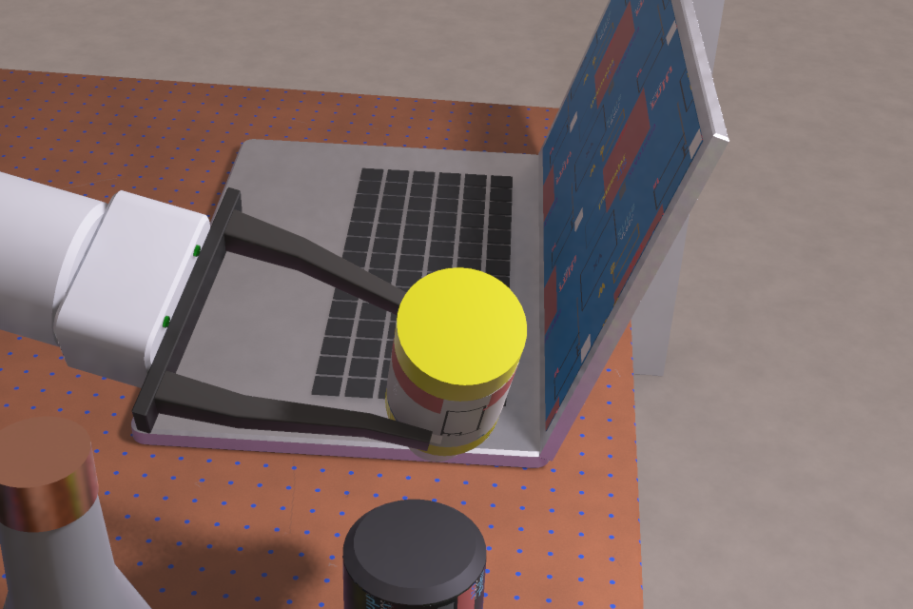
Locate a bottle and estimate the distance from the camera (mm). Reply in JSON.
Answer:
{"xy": [454, 358], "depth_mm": 472}

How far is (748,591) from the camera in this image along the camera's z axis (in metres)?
1.707

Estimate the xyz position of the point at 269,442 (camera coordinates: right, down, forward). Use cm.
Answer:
(-10.2, 7.5, 70.0)

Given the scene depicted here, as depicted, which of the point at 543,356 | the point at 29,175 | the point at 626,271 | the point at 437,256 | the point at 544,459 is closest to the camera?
the point at 626,271

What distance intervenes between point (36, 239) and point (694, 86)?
0.322 meters

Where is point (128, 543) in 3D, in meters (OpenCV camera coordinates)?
(-0.165, 0.121, 0.647)

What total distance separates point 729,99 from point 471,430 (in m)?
2.547

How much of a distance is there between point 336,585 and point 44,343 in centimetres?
26.9

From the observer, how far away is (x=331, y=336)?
30.54 inches

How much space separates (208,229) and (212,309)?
266mm

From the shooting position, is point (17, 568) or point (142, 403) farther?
point (142, 403)

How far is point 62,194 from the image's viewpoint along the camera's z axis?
1.705 ft

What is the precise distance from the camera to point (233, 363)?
2.462 ft

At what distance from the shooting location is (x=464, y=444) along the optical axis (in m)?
0.524

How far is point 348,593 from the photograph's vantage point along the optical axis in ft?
1.539

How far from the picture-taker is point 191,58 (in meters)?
3.003

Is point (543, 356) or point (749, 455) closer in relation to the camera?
point (543, 356)

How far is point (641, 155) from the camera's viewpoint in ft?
2.250
